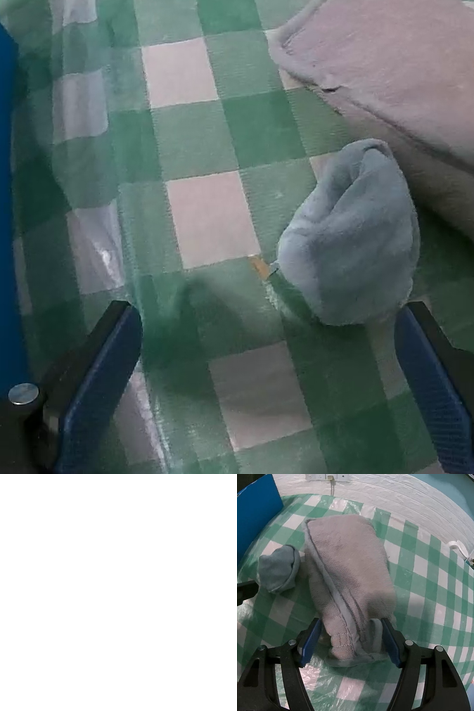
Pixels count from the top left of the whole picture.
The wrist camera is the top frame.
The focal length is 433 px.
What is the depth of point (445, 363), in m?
0.084
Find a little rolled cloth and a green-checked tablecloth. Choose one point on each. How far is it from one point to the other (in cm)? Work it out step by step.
Little rolled cloth: at (349, 247), depth ≈ 12.7 cm
Green-checked tablecloth: at (197, 85), depth ≈ 18.5 cm
Offset in the image plane ≈ 8.4 cm
Depth offset = 18.5 − 12.7 = 5.8 cm
Total distance = √(offset in the image plane² + depth offset²) = √(8.4² + 5.8²) = 10.2 cm
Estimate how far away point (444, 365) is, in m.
0.083
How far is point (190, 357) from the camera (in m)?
0.144
